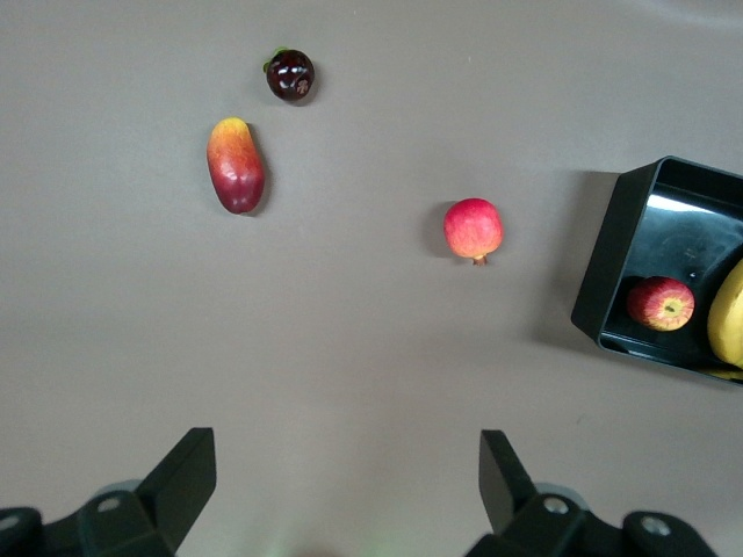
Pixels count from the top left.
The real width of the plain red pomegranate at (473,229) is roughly 8 centimeters.
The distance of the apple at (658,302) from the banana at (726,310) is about 12 centimeters.
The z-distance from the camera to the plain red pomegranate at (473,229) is 56 centimeters.
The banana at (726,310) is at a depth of 61 centimeters.
